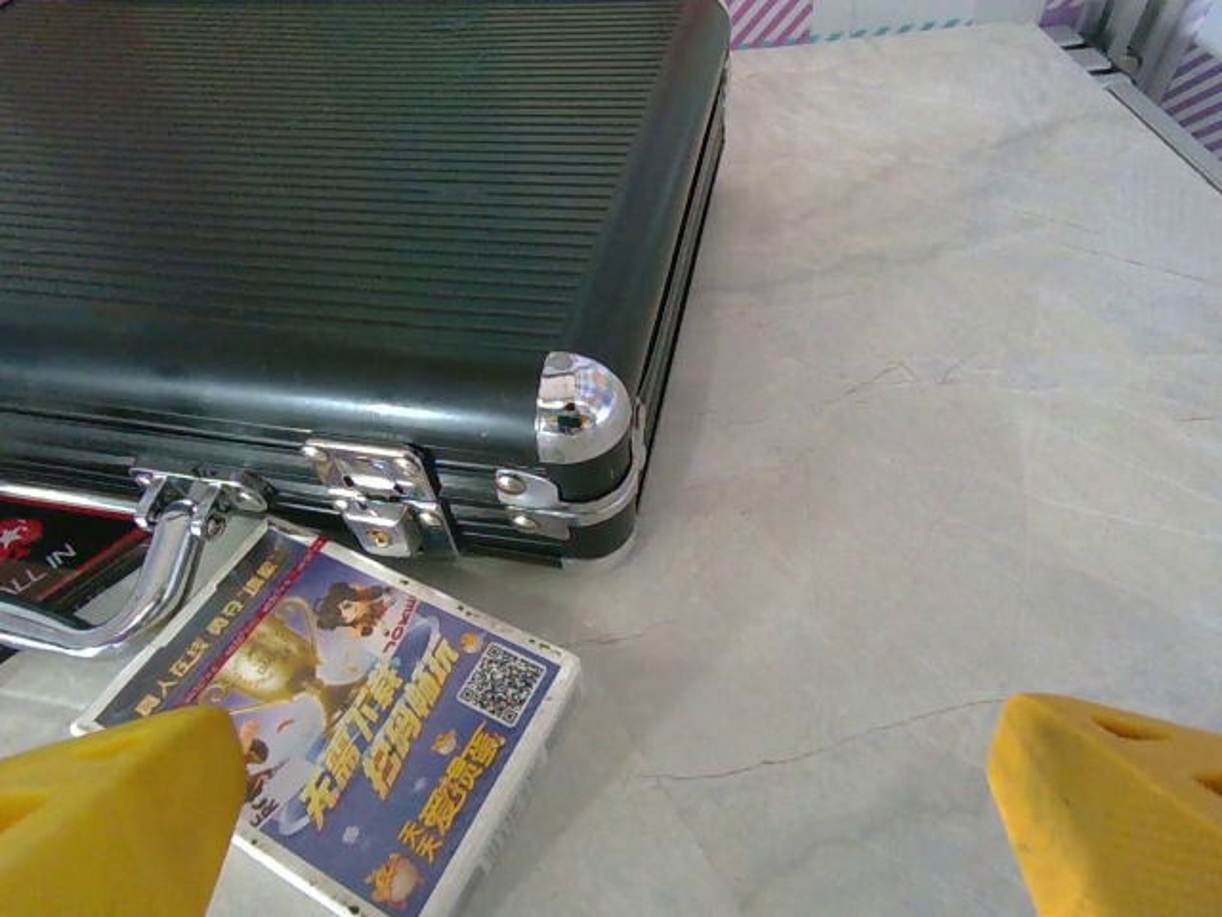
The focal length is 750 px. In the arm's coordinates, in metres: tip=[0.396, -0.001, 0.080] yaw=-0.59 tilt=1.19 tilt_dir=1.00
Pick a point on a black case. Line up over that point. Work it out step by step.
Black case: pixel (350, 253)
Spot straight below the gripper: (635, 880)
Gap right in the picture ~ -0.059 m
Gap up in the picture ~ 0.113 m
Picture right, in the arm's axes = (cos(yaw), sin(yaw)) = (cos(-0.59), sin(-0.59)) = (0.831, -0.556)
Picture up, in the arm's axes = (-sin(yaw), cos(yaw)) = (0.556, 0.831)
Move = gap right * picture right + gap up * picture up = -0.059 * (0.831, -0.556) + 0.113 * (0.556, 0.831) = (0.014, 0.127) m
Goal = tip + move = (0.396, -0.001) + (0.014, 0.127) = (0.410, 0.126) m
Length of the move = sqrt(0.014**2 + 0.127**2) = 0.128 m
Lined up to begin with (within 0.02 m)? 0.128 >= 0.02, so no
